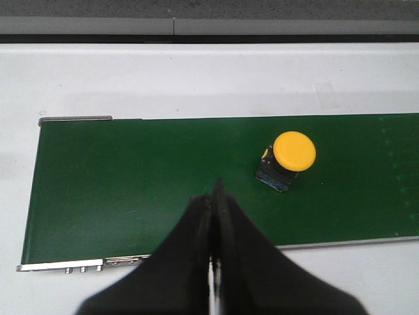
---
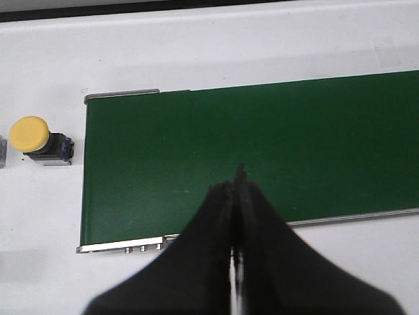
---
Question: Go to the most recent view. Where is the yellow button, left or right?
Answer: left

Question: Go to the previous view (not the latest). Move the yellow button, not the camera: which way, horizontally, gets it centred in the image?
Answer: left

